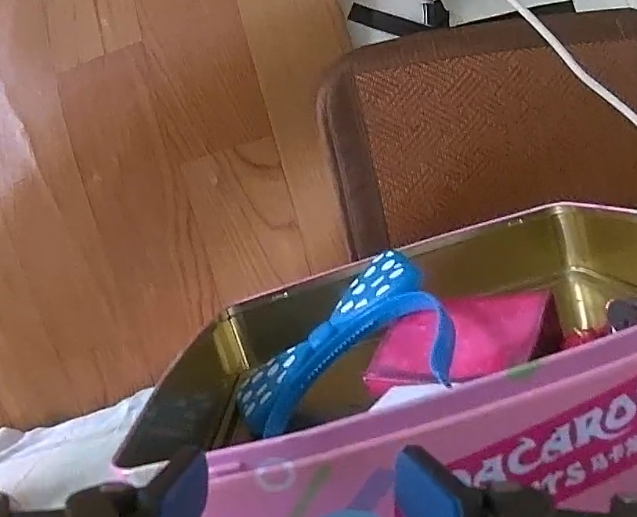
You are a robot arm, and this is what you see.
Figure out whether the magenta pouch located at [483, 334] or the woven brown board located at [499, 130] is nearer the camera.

The magenta pouch is nearer the lens.

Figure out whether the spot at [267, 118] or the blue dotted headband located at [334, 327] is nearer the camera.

The blue dotted headband located at [334, 327] is nearer the lens.

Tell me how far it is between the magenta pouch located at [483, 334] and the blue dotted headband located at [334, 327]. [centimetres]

Around 11 centimetres.

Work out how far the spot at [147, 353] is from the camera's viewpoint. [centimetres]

Approximately 53 centimetres.

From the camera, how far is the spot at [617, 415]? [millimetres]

That's 172 millimetres.

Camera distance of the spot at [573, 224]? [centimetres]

Maybe 44 centimetres.

